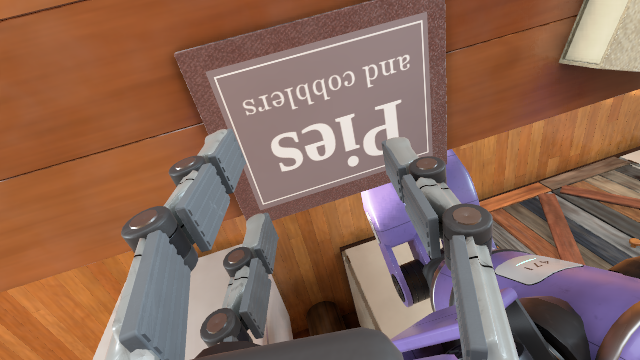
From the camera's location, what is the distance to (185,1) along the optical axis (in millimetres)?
266

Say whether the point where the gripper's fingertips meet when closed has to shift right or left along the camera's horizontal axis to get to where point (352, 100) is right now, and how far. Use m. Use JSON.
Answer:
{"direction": "right", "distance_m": 0.034}

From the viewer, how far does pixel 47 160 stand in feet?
0.980

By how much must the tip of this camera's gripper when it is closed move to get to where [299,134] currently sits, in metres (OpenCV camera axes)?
(-0.022, -0.054, 0.177)

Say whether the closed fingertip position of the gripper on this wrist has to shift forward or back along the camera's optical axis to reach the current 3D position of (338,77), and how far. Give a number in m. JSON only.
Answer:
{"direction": "forward", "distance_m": 0.159}

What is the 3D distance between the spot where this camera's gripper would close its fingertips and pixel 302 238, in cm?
147.0

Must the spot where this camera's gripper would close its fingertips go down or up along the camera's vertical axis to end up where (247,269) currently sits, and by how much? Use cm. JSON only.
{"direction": "down", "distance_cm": 3.6}

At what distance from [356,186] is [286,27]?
19.1 cm

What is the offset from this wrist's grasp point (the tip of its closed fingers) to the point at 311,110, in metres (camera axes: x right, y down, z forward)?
(-0.009, -0.078, 0.168)

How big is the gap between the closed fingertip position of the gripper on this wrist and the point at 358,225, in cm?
151.4

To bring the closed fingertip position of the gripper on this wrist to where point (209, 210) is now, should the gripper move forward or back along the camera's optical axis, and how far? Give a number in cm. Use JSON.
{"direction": "back", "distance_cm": 4.0}

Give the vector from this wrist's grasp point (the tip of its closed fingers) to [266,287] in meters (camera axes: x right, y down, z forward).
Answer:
(-0.027, 0.047, -0.003)

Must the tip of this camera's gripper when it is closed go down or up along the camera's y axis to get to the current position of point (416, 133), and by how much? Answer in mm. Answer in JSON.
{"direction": "up", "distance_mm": 60}

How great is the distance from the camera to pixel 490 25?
33.7cm

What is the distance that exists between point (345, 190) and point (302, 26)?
186 mm

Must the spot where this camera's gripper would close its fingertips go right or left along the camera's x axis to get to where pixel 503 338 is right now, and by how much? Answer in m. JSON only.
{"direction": "right", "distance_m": 0.042}

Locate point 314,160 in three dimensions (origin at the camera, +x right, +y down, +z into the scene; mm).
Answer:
(-6, -22, 350)

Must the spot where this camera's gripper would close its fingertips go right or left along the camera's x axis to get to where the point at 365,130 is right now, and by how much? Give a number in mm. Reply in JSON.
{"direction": "right", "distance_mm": 50}

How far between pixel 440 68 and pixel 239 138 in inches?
8.90

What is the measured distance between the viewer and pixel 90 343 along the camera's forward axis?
159.1 cm
